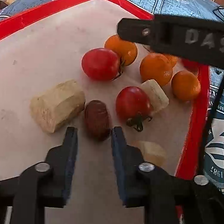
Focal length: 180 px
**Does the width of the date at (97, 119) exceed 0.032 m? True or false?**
false

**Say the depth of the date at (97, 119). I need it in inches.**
5 in

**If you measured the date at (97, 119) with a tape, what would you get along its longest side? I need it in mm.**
31 mm

